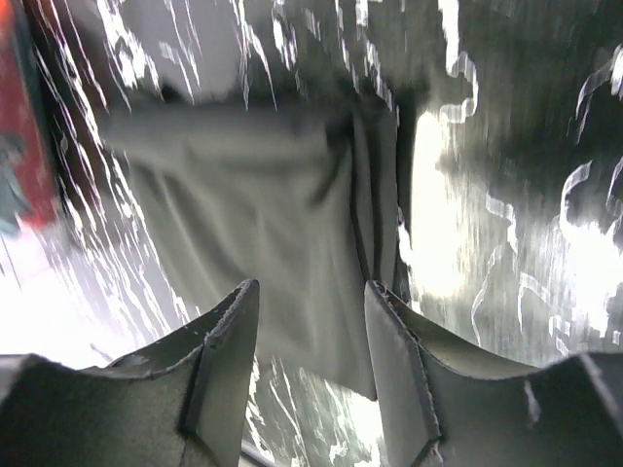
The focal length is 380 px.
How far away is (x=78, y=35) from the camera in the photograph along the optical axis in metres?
0.326

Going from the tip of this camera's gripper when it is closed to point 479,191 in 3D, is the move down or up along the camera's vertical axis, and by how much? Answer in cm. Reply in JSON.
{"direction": "up", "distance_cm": 4.1}

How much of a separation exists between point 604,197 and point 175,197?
292mm

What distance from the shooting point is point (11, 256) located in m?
0.480

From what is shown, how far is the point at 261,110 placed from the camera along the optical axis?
233 mm

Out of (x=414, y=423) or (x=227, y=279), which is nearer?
(x=414, y=423)

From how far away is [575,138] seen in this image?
0.144m

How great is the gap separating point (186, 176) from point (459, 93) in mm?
214

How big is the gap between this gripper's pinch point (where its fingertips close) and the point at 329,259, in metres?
0.101

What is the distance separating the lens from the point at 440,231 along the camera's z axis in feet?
0.637

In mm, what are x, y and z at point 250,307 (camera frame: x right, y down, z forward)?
(-22, 23, 127)

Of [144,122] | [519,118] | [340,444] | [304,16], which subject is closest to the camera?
[519,118]

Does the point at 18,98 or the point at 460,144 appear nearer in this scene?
the point at 460,144

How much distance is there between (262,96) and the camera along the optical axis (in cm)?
22.9

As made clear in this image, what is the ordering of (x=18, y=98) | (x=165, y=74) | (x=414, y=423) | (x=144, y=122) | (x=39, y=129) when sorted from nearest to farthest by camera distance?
1. (x=414, y=423)
2. (x=165, y=74)
3. (x=144, y=122)
4. (x=18, y=98)
5. (x=39, y=129)

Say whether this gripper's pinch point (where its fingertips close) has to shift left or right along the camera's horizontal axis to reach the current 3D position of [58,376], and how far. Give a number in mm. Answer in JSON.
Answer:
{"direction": "left", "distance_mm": 24}

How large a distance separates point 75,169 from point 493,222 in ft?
1.518

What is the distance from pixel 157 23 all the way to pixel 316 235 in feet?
0.600

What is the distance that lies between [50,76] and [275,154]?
318mm

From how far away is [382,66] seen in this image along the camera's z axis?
0.583ft

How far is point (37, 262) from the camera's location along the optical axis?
0.529m

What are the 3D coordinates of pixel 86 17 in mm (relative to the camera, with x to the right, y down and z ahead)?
(-187, -180, 308)

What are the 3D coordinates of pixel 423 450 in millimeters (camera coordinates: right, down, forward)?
(21, 40, 72)

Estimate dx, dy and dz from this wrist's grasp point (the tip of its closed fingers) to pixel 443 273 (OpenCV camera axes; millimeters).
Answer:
(70, 0, 54)

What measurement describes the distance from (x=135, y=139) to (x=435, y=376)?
329mm

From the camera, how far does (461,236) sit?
0.188 m

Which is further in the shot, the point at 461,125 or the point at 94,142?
the point at 94,142
